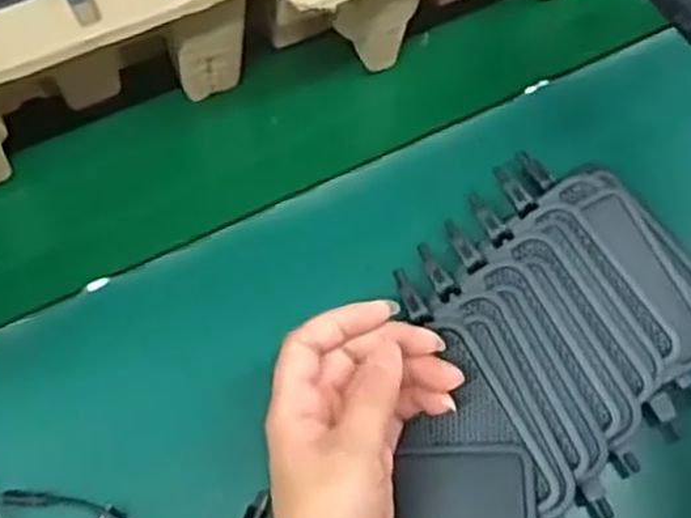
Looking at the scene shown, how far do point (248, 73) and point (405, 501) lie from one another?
0.264 m

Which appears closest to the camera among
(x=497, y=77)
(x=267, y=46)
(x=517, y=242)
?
(x=517, y=242)

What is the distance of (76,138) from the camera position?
20.86 inches

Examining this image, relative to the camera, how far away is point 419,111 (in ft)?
1.919

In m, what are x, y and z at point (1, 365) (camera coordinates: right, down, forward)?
(-0.173, 0.053, 0.449)

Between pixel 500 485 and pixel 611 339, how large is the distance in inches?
3.57

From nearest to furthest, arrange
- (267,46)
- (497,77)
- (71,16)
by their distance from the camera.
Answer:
(71,16) → (267,46) → (497,77)

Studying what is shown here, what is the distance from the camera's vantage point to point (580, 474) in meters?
0.412

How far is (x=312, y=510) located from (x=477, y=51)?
0.347 metres

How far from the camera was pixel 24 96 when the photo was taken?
50.0 cm

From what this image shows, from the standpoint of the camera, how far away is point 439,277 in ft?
1.469

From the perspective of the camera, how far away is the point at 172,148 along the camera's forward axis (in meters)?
0.552

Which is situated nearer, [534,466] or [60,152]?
[534,466]

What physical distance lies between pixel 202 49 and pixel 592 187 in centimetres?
22.1

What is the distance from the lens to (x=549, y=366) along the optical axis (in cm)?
43.0

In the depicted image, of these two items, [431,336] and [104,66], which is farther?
[104,66]

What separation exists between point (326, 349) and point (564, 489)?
12.6cm

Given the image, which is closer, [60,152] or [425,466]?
[425,466]

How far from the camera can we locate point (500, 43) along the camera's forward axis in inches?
23.14

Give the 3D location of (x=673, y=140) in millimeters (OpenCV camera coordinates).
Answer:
(183, -67, 494)

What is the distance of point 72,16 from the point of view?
1.341 ft

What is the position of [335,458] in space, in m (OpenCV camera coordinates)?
(-0.004, 0.080, 0.361)

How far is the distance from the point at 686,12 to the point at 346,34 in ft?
0.632
